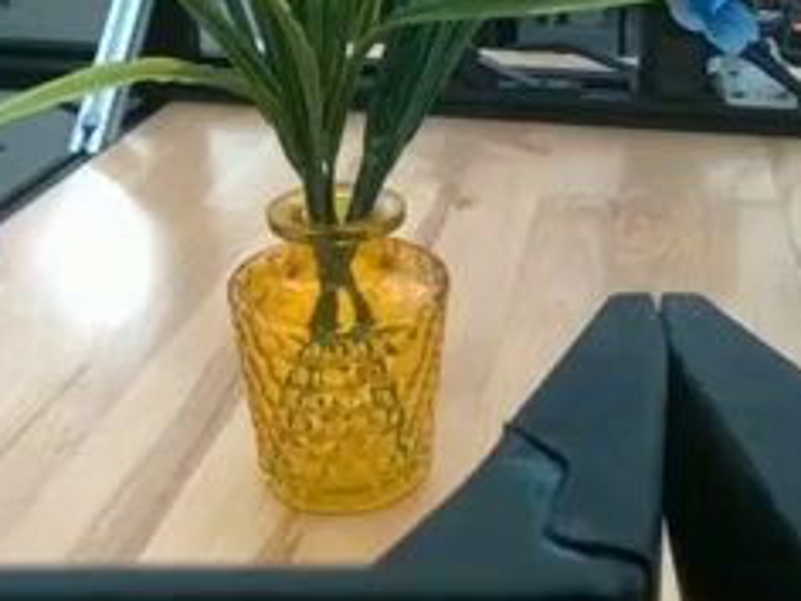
I'm curious how wide the yellow vase at (337, 297) is. (in millimetres) Format: JSON
Answer:
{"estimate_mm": 63}
Length of the yellow vase at (337, 297) in millimetres? Format: JSON
Answer:
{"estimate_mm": 97}
